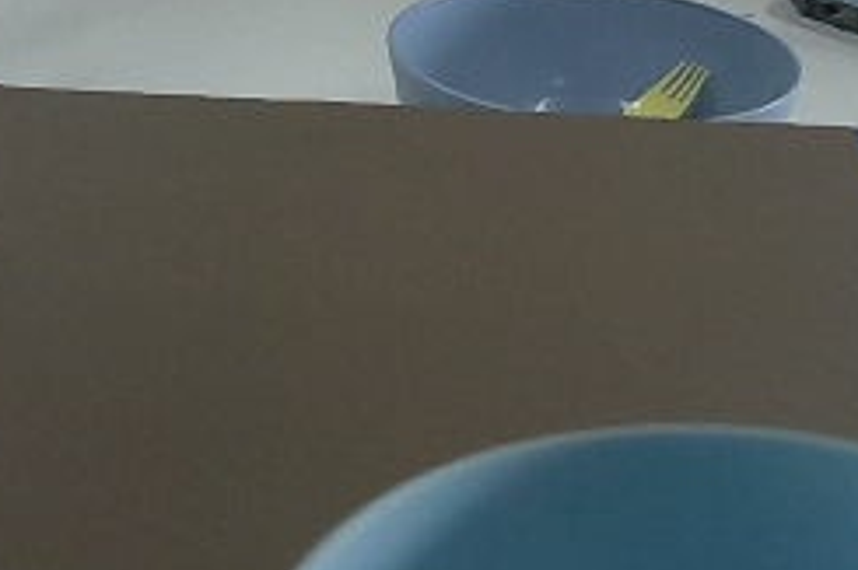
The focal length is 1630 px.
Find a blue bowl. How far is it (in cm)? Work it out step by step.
Location: (506, 43)
Edge pixels: (390, 43), (792, 55)
Apparent size = sqrt((792 - 390)^2 + (55 - 43)^2) = 402 px
Real size: about 19.3 cm
Depth = focal length * real size / apparent size = 1630 * 19.3 / 402 = 78.3 cm
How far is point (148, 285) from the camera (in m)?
0.51
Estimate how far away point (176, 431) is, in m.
0.44
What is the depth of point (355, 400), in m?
0.46
